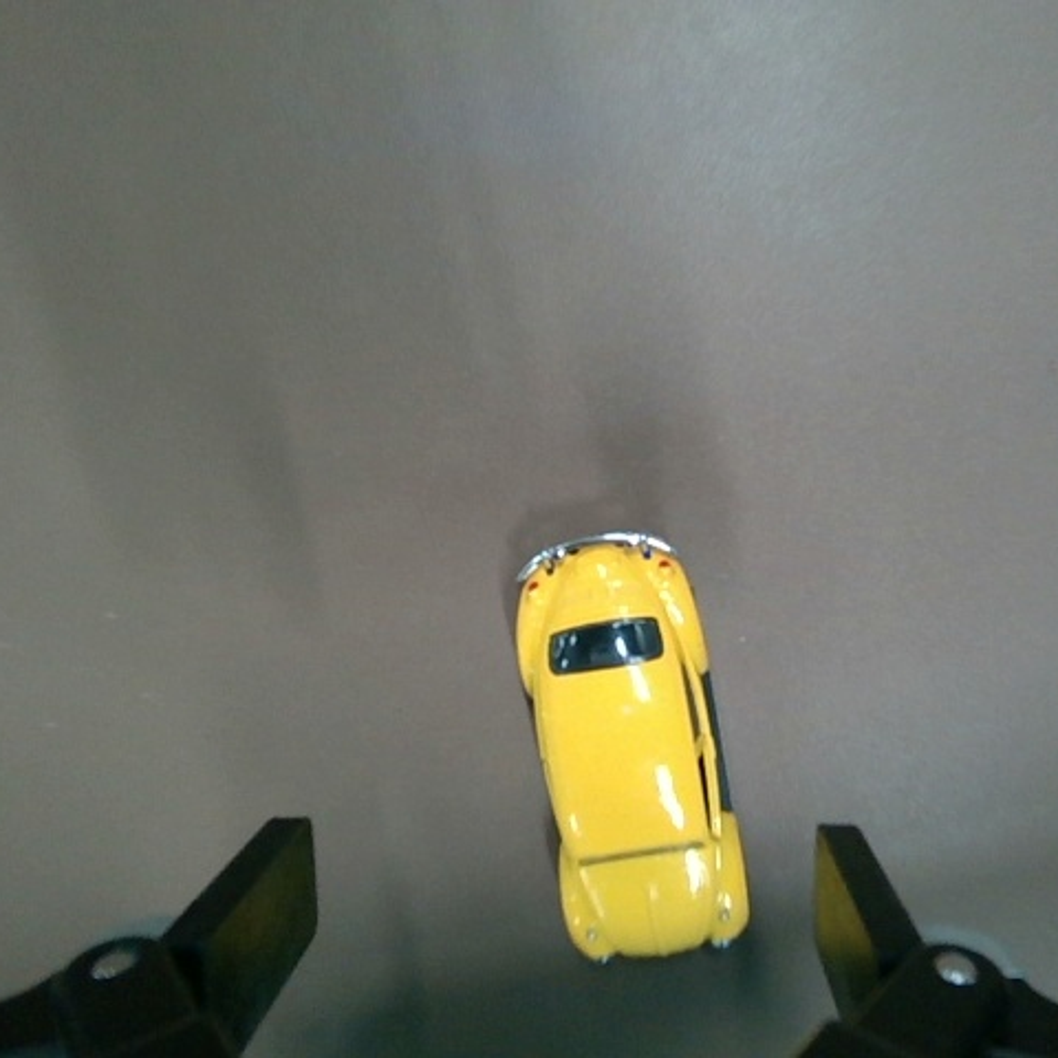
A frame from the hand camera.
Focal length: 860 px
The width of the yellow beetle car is 4.2 centimeters.
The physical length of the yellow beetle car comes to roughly 10.5 centimeters.
